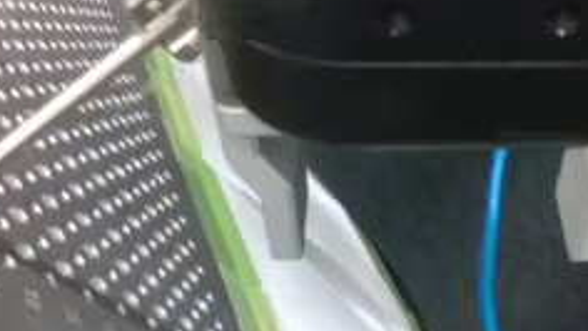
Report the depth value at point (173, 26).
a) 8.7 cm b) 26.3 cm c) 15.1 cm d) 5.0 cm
b
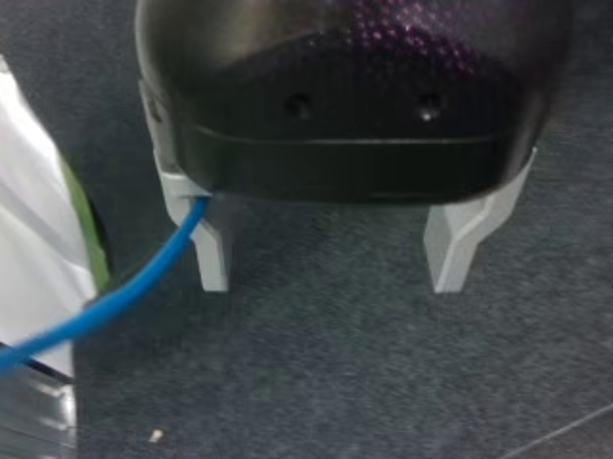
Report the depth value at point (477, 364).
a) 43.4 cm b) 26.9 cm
a
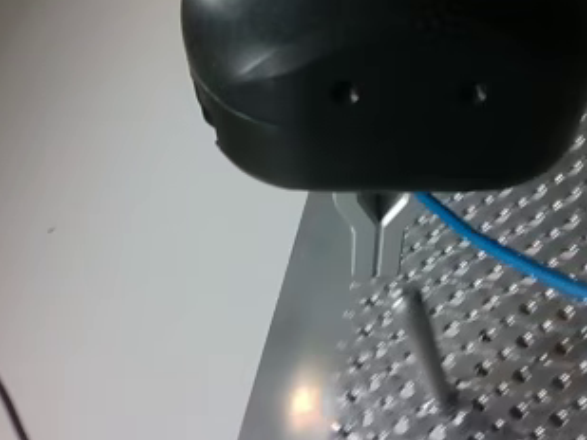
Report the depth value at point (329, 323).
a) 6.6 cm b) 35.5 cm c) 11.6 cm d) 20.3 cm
b
